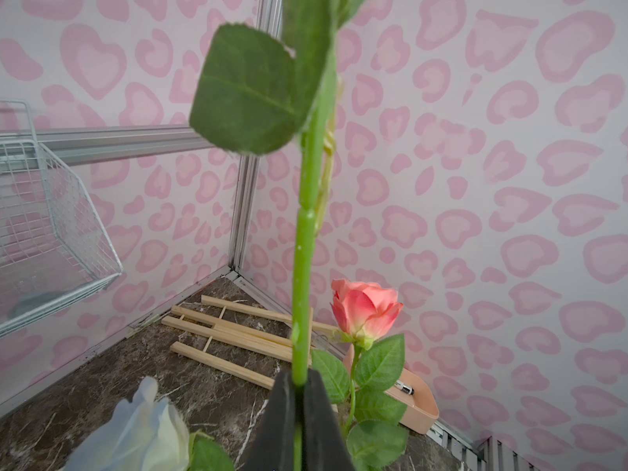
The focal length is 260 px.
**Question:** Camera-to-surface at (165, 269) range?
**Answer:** 0.575 metres

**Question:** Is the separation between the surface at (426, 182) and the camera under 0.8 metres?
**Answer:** yes

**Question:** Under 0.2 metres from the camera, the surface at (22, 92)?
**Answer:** no

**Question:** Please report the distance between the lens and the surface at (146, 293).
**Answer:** 0.556 metres

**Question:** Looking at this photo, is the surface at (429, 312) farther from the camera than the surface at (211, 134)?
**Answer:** yes

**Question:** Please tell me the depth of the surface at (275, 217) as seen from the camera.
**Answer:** 0.687 metres

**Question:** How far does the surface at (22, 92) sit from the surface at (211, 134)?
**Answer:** 0.384 metres

